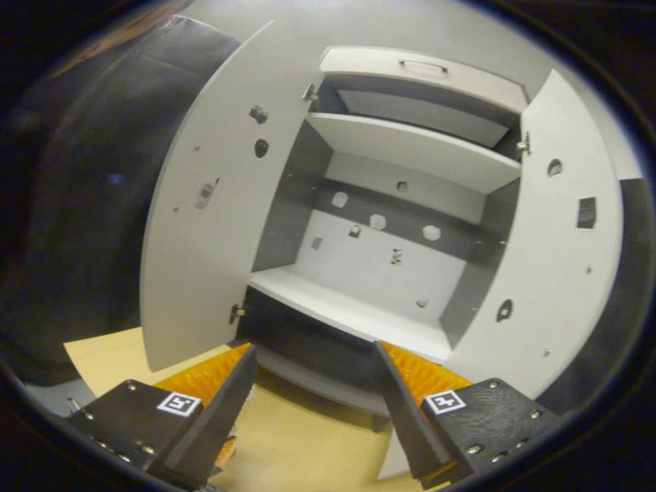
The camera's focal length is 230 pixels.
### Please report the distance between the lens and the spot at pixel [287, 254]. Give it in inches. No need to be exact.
24 inches

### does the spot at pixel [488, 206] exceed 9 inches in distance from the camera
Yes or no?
yes

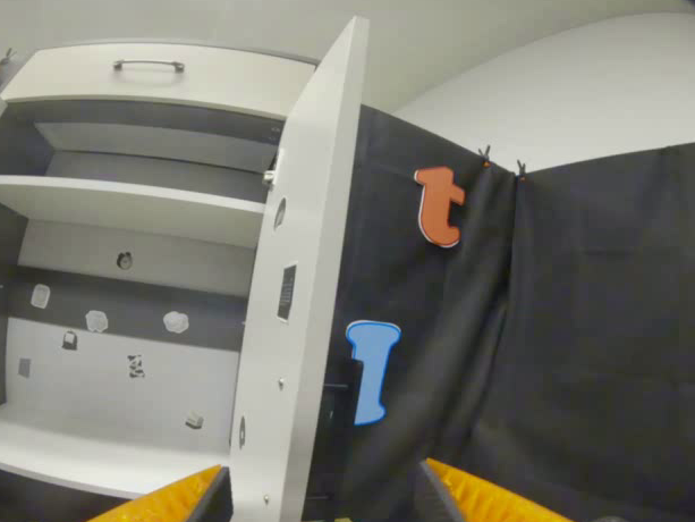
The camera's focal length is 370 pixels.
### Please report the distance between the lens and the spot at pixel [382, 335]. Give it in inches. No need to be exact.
33 inches

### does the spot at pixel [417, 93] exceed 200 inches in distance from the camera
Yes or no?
no

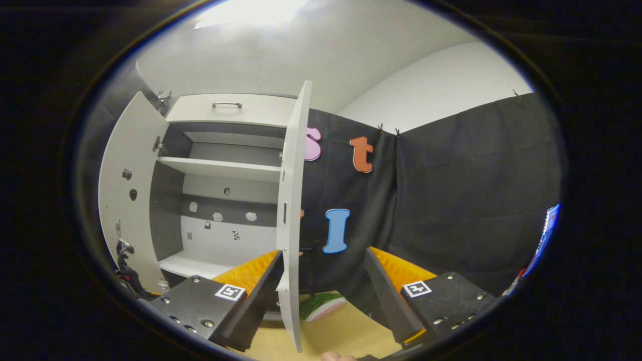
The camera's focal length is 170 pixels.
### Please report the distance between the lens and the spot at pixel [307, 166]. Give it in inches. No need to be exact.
33 inches

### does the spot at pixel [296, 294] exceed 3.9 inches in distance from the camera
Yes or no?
yes

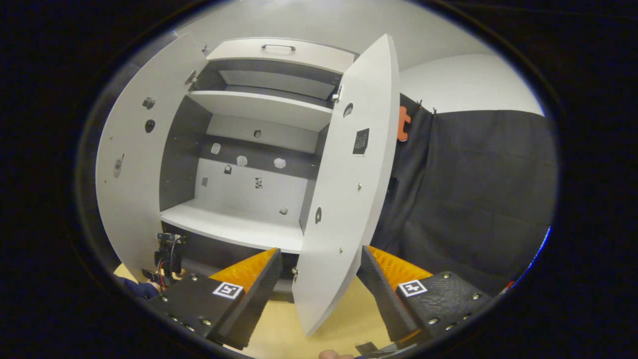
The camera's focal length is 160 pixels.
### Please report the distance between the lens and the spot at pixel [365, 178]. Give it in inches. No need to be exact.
7 inches

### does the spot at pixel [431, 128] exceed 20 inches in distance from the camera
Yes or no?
yes

